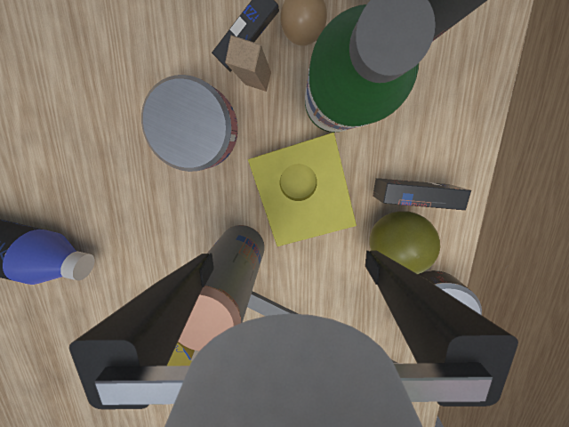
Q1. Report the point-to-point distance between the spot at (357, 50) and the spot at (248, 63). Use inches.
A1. 4.1

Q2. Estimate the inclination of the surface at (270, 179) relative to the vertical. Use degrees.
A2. 90

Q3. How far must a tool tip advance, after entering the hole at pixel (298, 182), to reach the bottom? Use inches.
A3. 0.5

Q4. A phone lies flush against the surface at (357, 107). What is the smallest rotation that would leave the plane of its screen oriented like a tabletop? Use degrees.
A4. 60

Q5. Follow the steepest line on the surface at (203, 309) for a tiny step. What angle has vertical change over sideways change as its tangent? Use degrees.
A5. 0

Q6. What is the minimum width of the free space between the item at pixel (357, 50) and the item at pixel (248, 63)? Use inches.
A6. 1.5

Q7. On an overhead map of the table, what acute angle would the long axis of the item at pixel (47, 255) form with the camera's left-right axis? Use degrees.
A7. 13

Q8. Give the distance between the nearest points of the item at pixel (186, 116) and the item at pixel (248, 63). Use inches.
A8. 0.9

